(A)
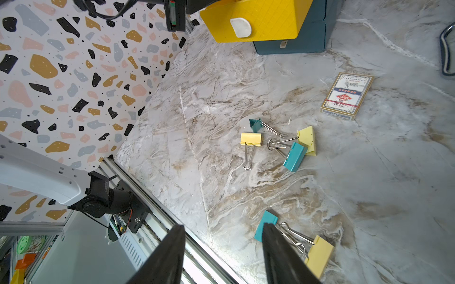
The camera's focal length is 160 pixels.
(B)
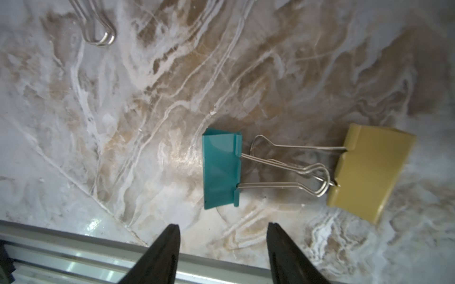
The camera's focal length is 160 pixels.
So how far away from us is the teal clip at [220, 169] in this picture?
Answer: Approximately 10.6 cm.
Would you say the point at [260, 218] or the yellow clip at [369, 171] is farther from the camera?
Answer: The point at [260, 218].
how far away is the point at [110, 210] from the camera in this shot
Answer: Approximately 15.8 cm.
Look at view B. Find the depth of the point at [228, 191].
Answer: Approximately 11.1 cm.
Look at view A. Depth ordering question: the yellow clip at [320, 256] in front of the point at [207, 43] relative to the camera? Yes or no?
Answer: Yes.
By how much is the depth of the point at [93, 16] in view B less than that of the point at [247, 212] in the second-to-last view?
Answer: 22.0 cm.
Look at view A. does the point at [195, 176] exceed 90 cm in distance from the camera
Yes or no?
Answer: No.
